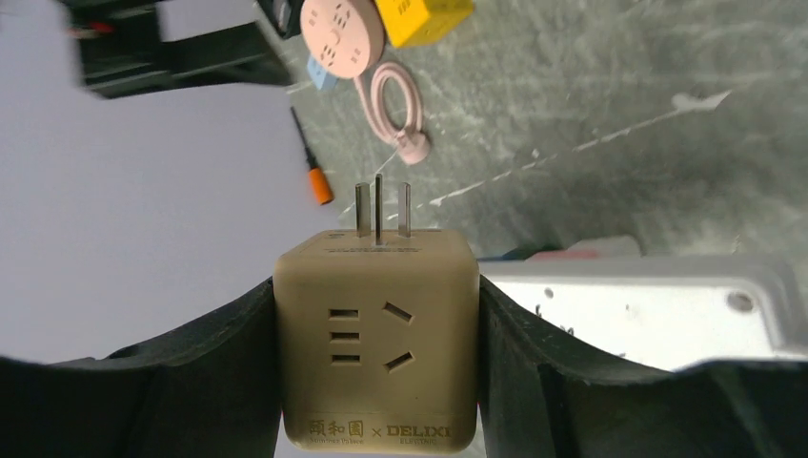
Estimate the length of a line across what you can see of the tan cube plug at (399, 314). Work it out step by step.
Physical size ~ 5.4 cm
Edges: (277, 312), (478, 316)
Size in the image = sqrt((478 - 277)**2 + (316 - 312)**2) = 201 px
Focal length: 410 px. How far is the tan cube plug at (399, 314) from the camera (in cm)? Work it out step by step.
Distance from the camera = focal length * physical size / size in the image = 410 * 5.4 / 201 = 11.0 cm
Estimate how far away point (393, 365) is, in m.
0.111
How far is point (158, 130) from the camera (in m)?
0.622
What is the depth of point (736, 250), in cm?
28.3
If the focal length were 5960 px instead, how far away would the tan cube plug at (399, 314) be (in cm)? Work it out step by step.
Distance from the camera = focal length * physical size / size in the image = 5960 * 5.4 / 201 = 160.1 cm
